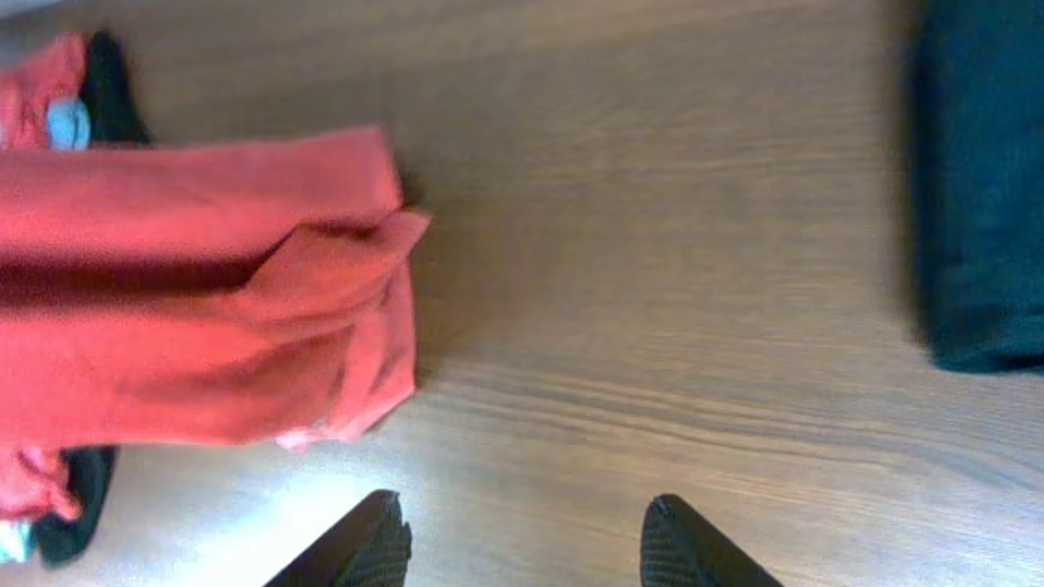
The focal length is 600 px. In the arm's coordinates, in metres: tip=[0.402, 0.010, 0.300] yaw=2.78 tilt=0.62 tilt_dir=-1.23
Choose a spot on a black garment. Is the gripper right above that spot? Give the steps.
Black garment: pixel (1017, 47)
Spot straight below the gripper: (729, 373)
Offset right in the image ≈ 0.131 m
Offset up in the image ≈ 0.159 m
Image right, in the arm's axes = (cos(yaw), sin(yaw)) = (cos(2.78), sin(2.78)) = (-0.935, 0.354)
Image up, in the arm's axes = (-sin(yaw), cos(yaw)) = (-0.354, -0.935)
Move = offset right × image right + offset up × image up = 0.131 × (-0.935, 0.354) + 0.159 × (-0.354, -0.935) = (-0.179, -0.102) m
Target = tip + move = (0.402, 0.010) + (-0.179, -0.102) = (0.223, -0.092) m
Length of the move = √((-0.179)² + (-0.102)²) = 0.206 m
Lined up (within 0.02 m)? 0.206 ≥ 0.02, so no
